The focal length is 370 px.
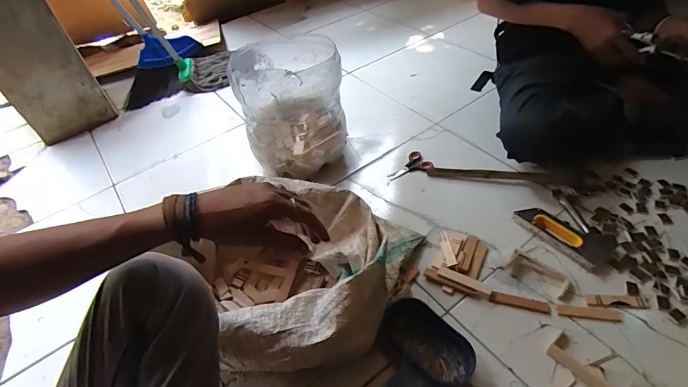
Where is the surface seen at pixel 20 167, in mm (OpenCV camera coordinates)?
(-924, -73, 1049)

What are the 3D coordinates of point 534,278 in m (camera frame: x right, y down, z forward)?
(0.356, 0.158, 0.687)

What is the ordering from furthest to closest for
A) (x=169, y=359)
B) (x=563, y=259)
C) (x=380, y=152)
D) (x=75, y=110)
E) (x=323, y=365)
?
1. (x=75, y=110)
2. (x=380, y=152)
3. (x=563, y=259)
4. (x=323, y=365)
5. (x=169, y=359)

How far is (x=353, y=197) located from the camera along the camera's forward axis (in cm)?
65.5

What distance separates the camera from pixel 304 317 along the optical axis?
21.51 inches

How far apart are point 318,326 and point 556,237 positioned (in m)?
0.506

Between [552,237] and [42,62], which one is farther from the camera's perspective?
[42,62]

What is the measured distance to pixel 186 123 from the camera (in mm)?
1159

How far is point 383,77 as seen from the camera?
1.214 metres

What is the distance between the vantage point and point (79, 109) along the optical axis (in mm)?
1120

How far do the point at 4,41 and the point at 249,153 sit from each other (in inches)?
25.70

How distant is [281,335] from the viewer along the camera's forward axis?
1.732 feet

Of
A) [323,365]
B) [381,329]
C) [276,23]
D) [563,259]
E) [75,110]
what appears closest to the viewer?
[323,365]

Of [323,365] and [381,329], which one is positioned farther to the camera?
[381,329]

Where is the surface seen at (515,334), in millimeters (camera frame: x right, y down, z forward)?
(286, 235, 615)

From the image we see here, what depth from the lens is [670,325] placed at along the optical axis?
59.9cm

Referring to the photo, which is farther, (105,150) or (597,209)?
(105,150)

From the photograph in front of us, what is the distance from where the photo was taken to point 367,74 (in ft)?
4.063

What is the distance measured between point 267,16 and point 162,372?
5.275ft

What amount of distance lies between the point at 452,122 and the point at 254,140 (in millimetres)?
556

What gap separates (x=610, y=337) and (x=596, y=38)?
62.5 cm

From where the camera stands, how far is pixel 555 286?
0.664 m

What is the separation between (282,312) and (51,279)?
0.281 metres
